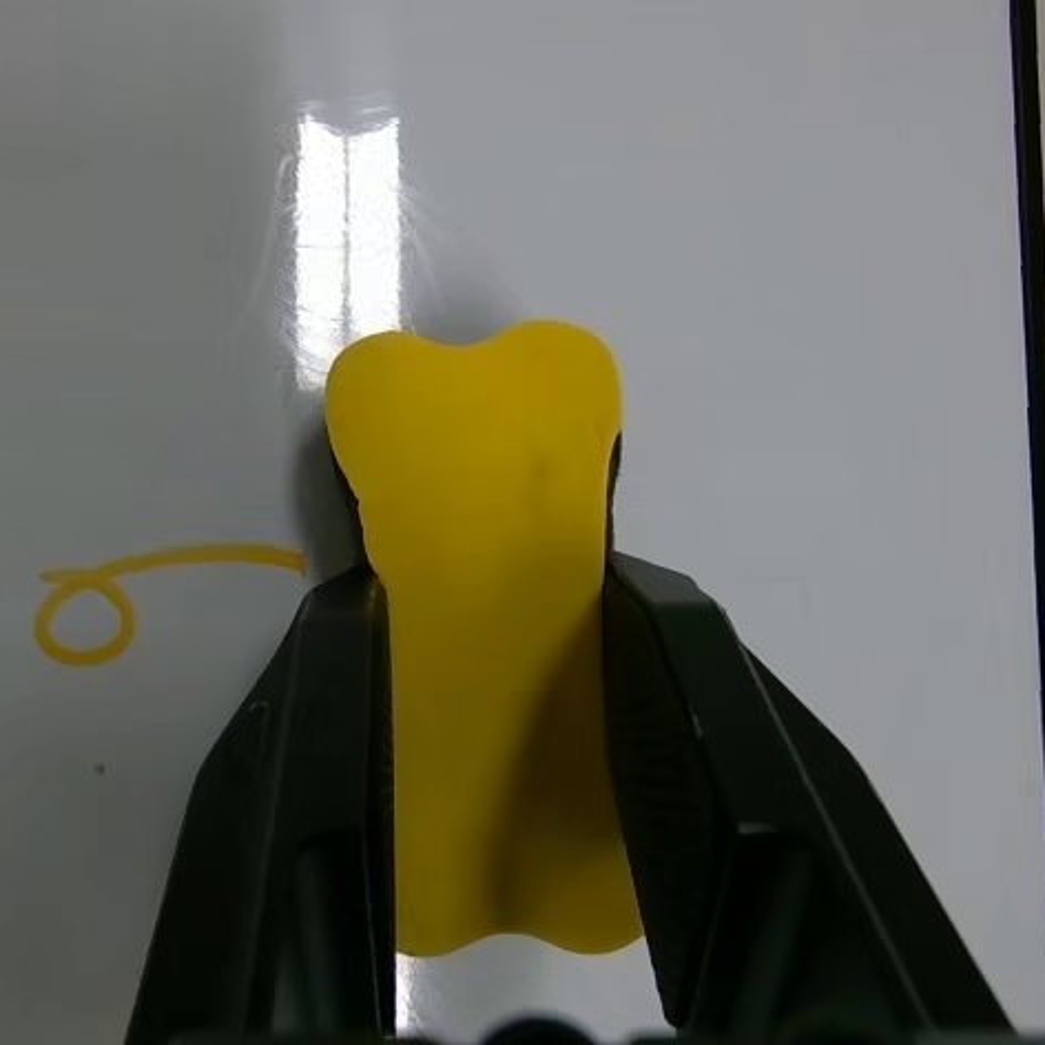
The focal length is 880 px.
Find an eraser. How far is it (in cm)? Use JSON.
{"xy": [485, 625], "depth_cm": 9.1}
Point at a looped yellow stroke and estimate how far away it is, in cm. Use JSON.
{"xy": [118, 603], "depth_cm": 10.9}
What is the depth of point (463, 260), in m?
0.121
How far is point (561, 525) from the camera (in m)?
0.091
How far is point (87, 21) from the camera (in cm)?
11.1
